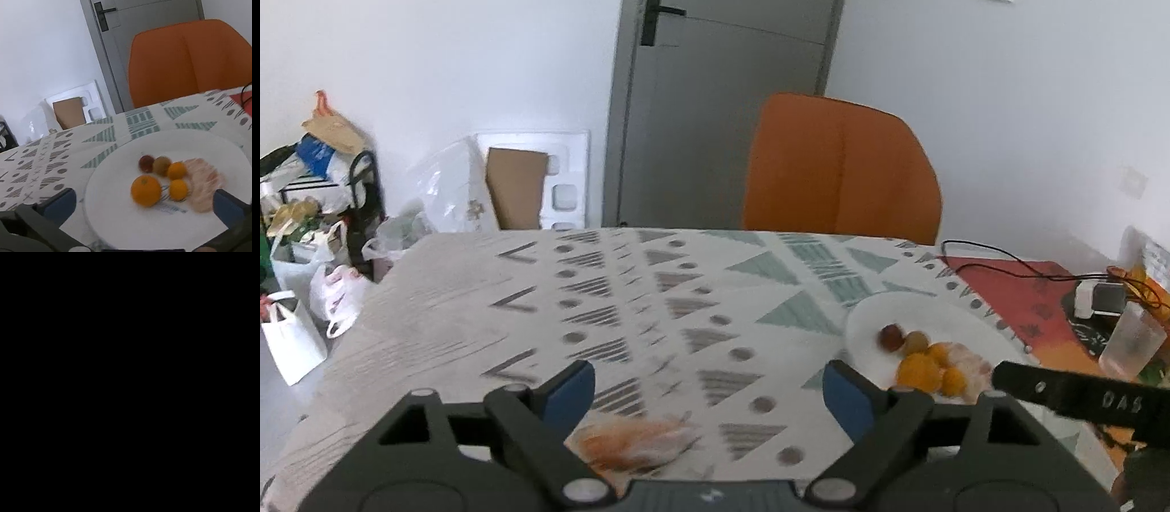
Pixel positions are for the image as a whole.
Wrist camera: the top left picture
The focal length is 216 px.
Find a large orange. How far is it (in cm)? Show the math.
Position in the image: (146, 190)
Opposite edges: (138, 204), (154, 177)
Apparent span = √((154 − 138)² + (204 − 177)²) = 31 px
True span ≈ 3.9 cm
Depth = focal length × true span / apparent span = 216 × 3.9 / 31 = 27.2 cm
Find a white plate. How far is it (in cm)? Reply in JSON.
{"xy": [232, 150], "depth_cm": 26.5}
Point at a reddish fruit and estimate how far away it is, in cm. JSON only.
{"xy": [146, 163], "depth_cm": 31.1}
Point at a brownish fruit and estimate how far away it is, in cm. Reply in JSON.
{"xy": [162, 165], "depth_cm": 29.4}
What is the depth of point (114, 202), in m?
0.270
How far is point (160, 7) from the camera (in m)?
1.415
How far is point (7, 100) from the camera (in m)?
1.612
